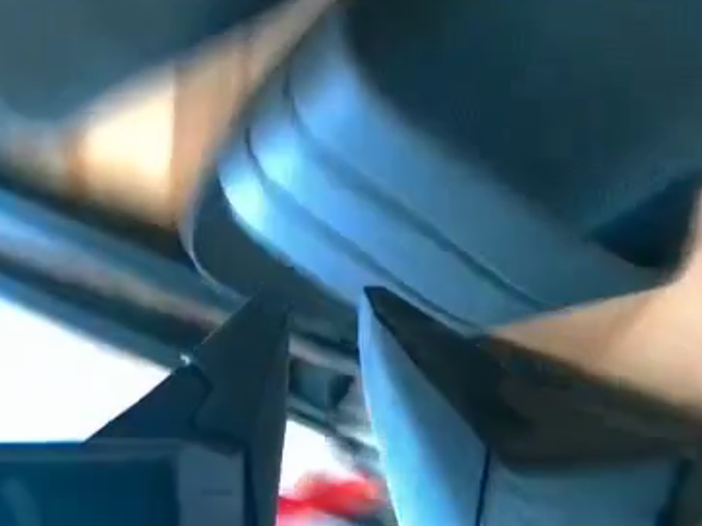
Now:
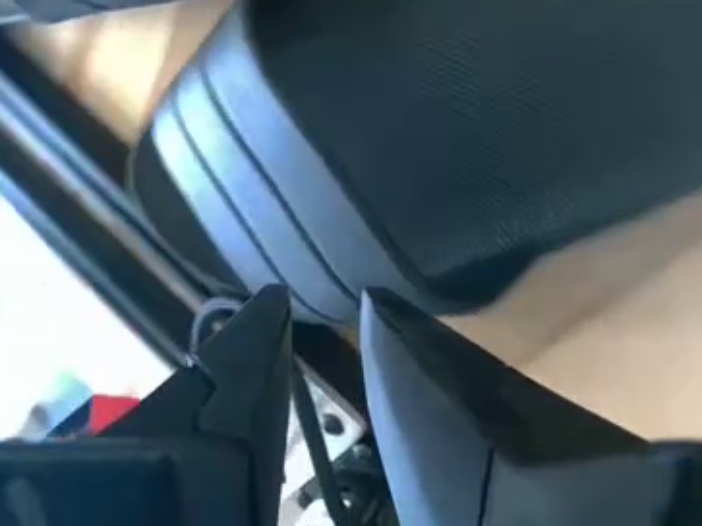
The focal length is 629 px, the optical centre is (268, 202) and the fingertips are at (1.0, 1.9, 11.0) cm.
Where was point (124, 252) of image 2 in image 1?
[190, 325]
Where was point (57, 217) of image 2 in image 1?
[93, 308]
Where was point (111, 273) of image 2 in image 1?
[177, 348]
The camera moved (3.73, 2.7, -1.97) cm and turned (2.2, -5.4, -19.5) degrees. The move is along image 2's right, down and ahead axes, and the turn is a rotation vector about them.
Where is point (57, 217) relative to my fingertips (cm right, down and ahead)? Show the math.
Match in image 1: (93, 308)
Lens distortion: small
With the camera's turn undone = (93, 308) rotated by (-2.2, 5.4, 19.5) degrees = (125, 276)
Disparity in x = 125 − 57 = 68 px
Pixels from centre = 125 − 268 = -143 px
Depth = (focal length × move right − pixels from centre × move ahead) ÷ disparity = (629 × 3.73 − (-143) × (-1.97)) ÷ 68 = (2346.17 − 281.71) ÷ 68 = 2064.46 ÷ 68 = 30.4 cm
Right of the camera = (x − centre x) × depth ÷ focal length = (57 − 268) × 30.4 ÷ 629 = -10.2 cm
Down from the camera = (y − centre y) × depth ÷ focal length = (217 − 202) × 30.4 ÷ 629 = 0.7 cm
From the fingertips = (right, down, depth) − fingertips = (-10.2, 0.7, 30.4) − (1.0, 1.9, 11.0) = (-11.2, -1.2, 19.4) cm
Between the fingers? no
